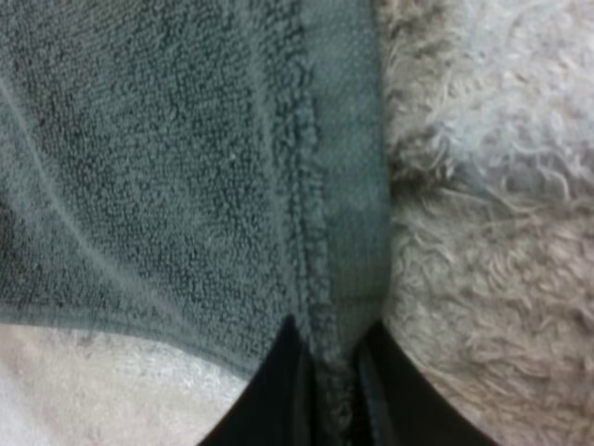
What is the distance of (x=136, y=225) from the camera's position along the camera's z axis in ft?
0.578

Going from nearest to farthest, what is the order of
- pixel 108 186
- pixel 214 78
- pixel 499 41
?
pixel 499 41 < pixel 214 78 < pixel 108 186

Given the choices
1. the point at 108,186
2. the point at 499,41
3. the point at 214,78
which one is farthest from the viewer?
the point at 108,186

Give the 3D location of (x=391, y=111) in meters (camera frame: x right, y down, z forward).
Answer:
(0.017, -0.023, 0.107)

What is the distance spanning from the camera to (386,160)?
11.0 cm

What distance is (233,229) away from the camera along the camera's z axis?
5.78 inches

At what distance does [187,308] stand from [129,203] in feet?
0.120

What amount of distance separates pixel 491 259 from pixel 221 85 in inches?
2.86

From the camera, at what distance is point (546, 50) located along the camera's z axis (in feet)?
0.285

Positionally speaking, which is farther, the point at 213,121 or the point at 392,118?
the point at 213,121

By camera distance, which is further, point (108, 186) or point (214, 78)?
point (108, 186)

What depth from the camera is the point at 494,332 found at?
10.6cm

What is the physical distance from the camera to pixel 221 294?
16.0cm

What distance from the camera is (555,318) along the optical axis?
3.85 inches

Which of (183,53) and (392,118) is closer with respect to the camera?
(392,118)

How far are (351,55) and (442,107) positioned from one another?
0.019 m

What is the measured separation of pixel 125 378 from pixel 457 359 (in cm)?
14.5

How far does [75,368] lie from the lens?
0.798 ft

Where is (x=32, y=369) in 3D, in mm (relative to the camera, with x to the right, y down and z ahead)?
(-131, 67, 277)

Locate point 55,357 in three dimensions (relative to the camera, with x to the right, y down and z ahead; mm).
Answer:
(-111, 56, 255)

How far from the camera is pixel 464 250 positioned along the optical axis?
0.344ft

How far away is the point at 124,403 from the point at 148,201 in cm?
9.7

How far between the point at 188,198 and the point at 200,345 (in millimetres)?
49
